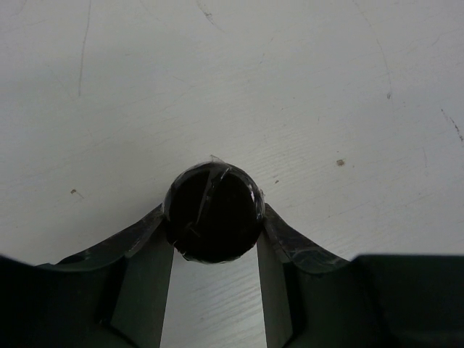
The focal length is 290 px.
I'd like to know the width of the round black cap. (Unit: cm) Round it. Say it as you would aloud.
four centimetres
